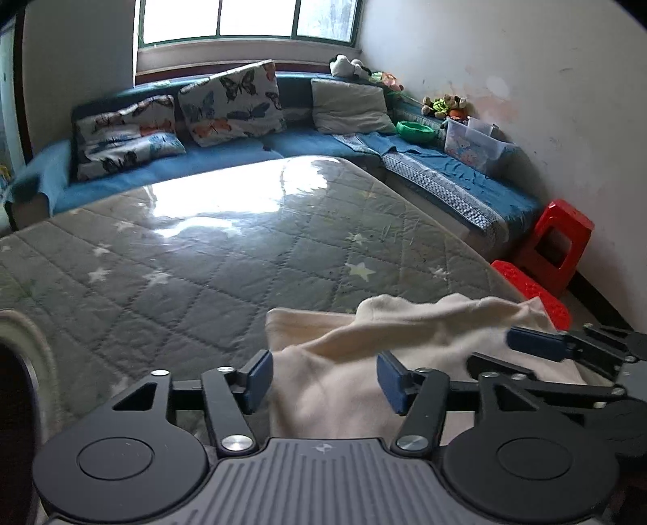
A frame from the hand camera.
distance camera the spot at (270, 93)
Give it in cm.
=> roughly 153.9 cm
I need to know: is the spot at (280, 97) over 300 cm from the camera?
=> no
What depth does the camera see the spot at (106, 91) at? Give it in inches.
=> roughly 45.0 in
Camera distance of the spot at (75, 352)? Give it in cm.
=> roughly 17.7 cm
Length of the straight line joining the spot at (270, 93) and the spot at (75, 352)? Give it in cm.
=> roughly 183.8 cm
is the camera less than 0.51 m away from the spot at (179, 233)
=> yes
